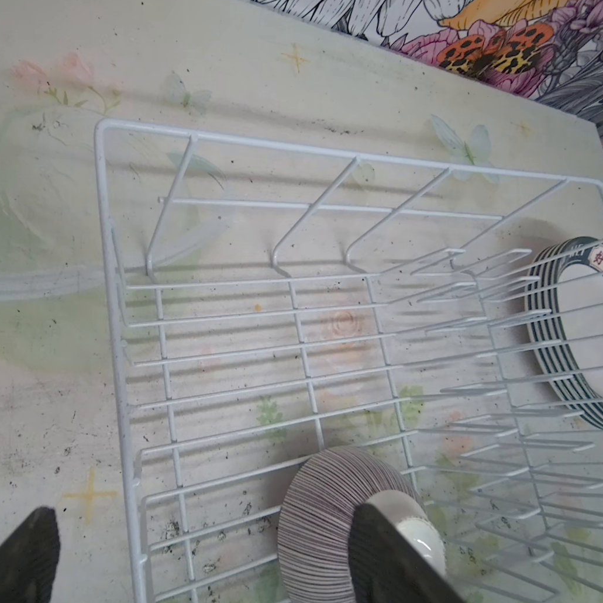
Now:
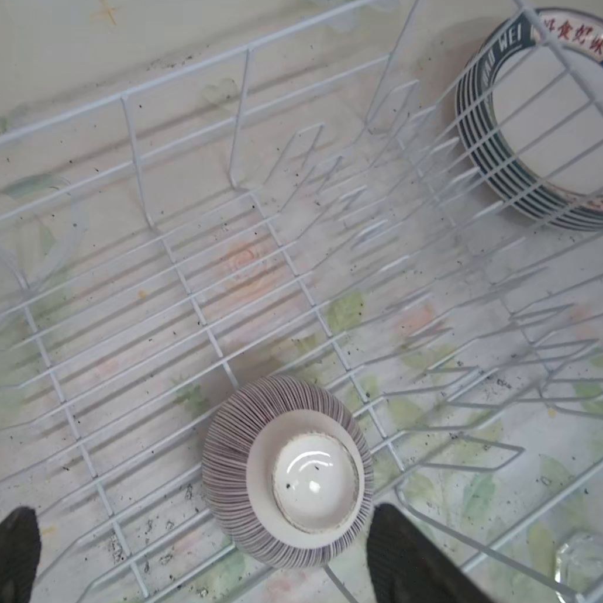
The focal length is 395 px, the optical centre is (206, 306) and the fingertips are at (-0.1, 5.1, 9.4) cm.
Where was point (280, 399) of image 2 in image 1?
[380, 474]
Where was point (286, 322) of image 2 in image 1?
[374, 402]
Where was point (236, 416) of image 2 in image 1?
[338, 468]
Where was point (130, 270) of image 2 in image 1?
[254, 295]
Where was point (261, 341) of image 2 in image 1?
[353, 410]
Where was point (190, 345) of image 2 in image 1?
[290, 388]
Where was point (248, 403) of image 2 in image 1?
[346, 464]
